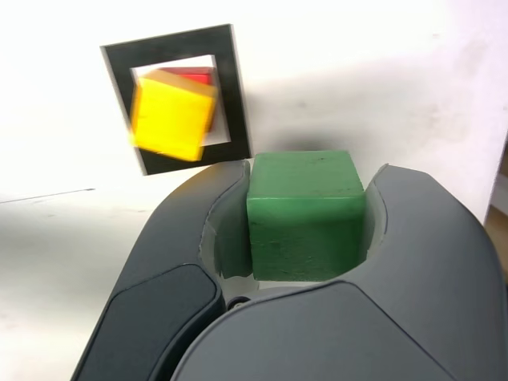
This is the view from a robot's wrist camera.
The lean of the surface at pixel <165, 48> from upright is 89°.
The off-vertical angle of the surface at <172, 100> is 87°.
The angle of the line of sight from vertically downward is 28°.
